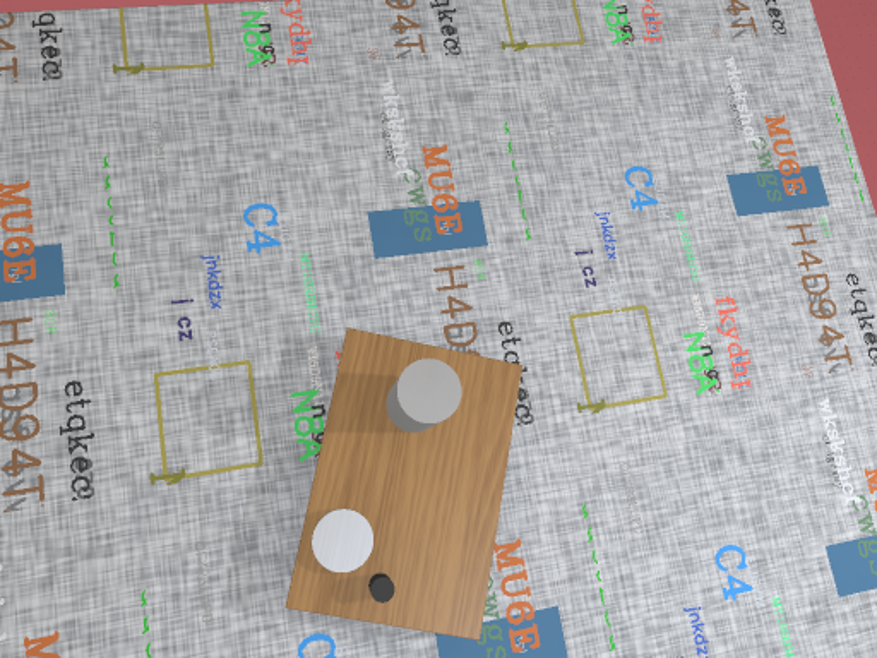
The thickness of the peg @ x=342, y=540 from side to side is 0.031 m.
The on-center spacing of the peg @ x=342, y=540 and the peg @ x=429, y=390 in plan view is 0.080 m.
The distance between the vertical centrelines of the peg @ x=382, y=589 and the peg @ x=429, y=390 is 0.095 m.
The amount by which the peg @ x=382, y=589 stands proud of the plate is 0.017 m.
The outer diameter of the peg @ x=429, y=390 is 0.031 m.
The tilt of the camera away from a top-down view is 15 deg.
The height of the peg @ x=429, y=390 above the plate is 0.059 m.
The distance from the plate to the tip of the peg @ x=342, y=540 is 0.009 m.
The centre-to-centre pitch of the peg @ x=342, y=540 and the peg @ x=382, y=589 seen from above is 0.031 m.
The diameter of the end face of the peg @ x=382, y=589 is 0.012 m.
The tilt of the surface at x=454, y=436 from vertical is 90 deg.
